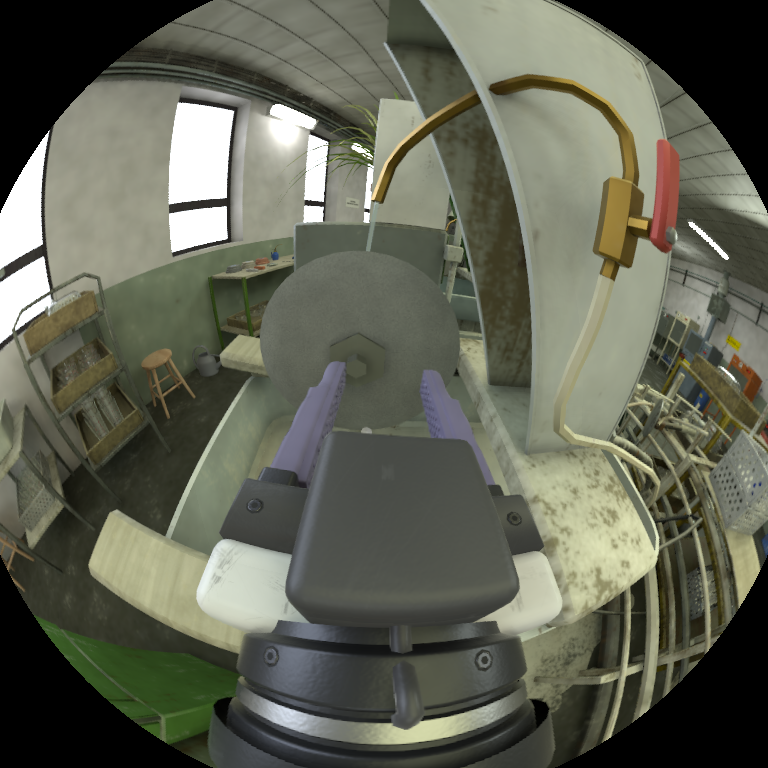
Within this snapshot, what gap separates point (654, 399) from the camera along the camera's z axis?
928mm

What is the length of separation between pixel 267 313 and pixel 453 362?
0.222 meters

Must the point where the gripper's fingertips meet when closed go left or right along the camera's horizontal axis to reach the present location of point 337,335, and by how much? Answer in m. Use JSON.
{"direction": "left", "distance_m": 0.050}

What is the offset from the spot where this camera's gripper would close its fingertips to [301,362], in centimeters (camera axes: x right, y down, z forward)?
(-9.6, -2.0, 11.4)

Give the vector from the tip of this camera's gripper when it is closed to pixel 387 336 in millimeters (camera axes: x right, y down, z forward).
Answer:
(4, -46, 99)

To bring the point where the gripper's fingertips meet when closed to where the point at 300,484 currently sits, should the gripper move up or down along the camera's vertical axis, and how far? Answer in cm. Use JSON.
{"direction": "down", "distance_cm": 3.7}

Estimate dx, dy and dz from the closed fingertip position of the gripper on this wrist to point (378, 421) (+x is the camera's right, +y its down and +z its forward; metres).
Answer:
(-0.007, 0.055, 0.171)

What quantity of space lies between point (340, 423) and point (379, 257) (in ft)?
0.723

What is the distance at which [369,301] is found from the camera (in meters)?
0.244

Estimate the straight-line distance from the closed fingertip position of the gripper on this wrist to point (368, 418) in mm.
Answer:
176

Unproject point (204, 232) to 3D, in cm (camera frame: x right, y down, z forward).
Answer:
(-186.2, -157.2, 182.8)

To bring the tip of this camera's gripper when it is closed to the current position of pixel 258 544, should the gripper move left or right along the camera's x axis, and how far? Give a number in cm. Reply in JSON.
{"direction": "left", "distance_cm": 2.8}

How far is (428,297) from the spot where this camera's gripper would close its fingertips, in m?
0.121

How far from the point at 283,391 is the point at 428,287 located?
0.715ft

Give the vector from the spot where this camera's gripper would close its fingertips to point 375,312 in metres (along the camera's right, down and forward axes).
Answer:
(-0.009, -0.068, 0.083)

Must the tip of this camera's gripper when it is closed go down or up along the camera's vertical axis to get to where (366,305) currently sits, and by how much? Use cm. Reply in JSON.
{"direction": "up", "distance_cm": 7.4}

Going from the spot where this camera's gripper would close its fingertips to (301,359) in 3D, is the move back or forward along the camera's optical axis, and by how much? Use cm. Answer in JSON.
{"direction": "forward", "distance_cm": 11.2}

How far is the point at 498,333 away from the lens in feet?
1.162

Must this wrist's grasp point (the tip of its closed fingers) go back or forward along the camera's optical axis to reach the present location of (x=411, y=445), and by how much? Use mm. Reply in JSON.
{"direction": "back", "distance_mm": 121}

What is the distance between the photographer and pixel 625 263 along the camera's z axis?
90 mm
